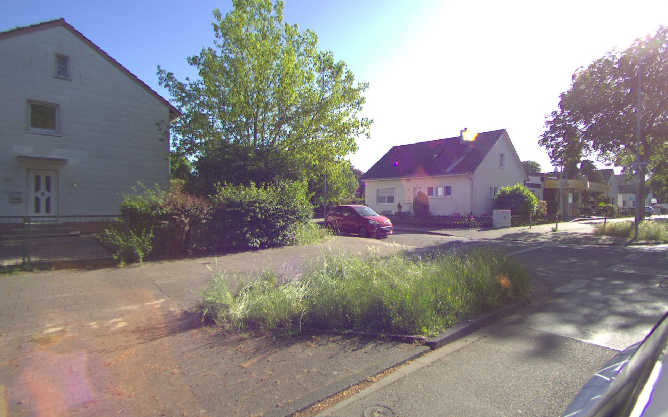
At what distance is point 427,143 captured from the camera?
3174cm

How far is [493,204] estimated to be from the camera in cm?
2569

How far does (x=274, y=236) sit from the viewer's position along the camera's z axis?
406 inches

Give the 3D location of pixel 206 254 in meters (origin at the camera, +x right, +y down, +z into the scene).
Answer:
(-3.25, 1.28, 9.17)

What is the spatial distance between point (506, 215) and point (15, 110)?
2452 centimetres

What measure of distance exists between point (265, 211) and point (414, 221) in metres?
14.2

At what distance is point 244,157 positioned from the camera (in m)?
12.9

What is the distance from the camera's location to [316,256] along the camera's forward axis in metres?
9.08

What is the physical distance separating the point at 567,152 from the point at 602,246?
9.09 m

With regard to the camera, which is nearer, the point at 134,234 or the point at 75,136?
the point at 134,234

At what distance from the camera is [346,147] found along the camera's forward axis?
17063 mm

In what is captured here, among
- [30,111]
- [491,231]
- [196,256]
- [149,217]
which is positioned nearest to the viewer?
[149,217]

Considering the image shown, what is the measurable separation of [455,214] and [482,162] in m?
3.97

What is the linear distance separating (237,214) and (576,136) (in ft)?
68.4

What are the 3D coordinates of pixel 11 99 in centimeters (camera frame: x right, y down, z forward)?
(-1238, -394, 1344)

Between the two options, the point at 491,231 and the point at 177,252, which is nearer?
the point at 177,252

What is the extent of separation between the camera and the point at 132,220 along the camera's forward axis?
320 inches

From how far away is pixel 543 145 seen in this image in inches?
819

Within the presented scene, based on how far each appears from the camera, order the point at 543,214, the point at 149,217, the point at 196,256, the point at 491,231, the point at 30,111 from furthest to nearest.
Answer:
1. the point at 543,214
2. the point at 491,231
3. the point at 30,111
4. the point at 196,256
5. the point at 149,217

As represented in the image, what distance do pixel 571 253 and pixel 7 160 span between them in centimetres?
2044

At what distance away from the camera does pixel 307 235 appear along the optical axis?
12.1 metres

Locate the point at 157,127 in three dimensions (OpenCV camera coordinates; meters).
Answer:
(-8.37, -3.60, 16.79)

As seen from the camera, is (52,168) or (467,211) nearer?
(52,168)
